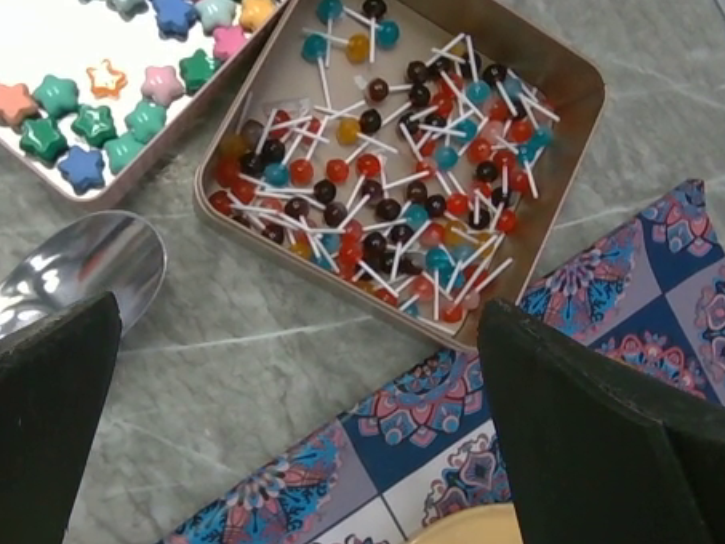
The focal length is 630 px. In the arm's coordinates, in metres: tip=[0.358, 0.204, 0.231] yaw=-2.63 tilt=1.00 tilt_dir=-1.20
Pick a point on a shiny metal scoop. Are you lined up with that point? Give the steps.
Shiny metal scoop: pixel (106, 252)
Spot straight below the gripper: (226, 305)
Error right in the picture: about -0.061 m
Error up in the picture: about 0.025 m
Picture right, in the arm's axes = (cos(yaw), sin(yaw)) = (cos(-2.63), sin(-2.63)) = (-0.872, -0.490)
Picture up, in the arm's axes = (-sin(yaw), cos(yaw)) = (0.490, -0.872)
Move = error right * picture right + error up * picture up = -0.061 * (-0.872, -0.490) + 0.025 * (0.490, -0.872) = (0.065, 0.008) m
New position = tip + move = (0.358, 0.204) + (0.065, 0.008) = (0.423, 0.212) m
Distance to move = sqrt(0.065^2 + 0.008^2) = 0.065 m
Lined up (within 0.02 m)? 0.065 >= 0.02, so no
